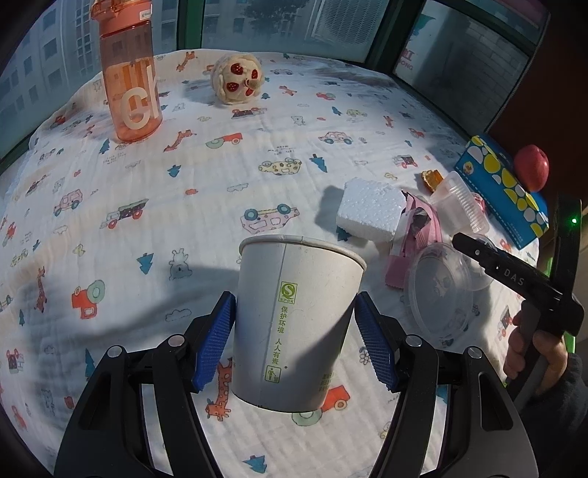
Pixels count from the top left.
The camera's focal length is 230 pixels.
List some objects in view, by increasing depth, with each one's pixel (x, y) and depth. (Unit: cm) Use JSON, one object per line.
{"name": "pink pouch", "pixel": [420, 227], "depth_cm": 19.4}
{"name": "white foam block", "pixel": [370, 210], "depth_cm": 20.1}
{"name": "clear plastic lid", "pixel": [438, 286], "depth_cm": 20.2}
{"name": "clear plastic cup", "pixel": [456, 208], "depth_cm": 22.4}
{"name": "cream strawberry plush ball", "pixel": [237, 78], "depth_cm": 25.8}
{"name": "small brown object", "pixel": [431, 179], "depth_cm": 28.2}

